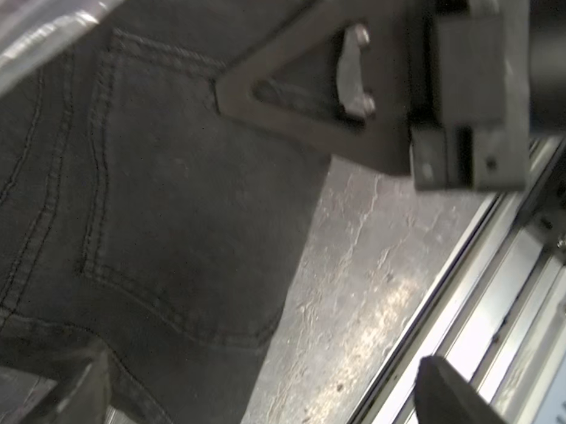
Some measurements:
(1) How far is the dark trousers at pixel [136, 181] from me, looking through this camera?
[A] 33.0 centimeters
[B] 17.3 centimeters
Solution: B
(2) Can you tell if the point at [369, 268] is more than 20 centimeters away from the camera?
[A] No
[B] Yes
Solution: B
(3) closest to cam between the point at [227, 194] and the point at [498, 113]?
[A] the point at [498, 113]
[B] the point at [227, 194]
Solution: A
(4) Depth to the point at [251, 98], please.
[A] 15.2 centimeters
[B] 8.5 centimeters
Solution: A
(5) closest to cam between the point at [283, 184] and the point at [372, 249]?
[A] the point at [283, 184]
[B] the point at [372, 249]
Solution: A
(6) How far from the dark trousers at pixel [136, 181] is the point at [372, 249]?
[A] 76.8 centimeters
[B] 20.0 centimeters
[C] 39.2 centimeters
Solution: B
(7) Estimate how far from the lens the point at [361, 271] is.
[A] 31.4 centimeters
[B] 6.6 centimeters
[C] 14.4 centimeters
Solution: A
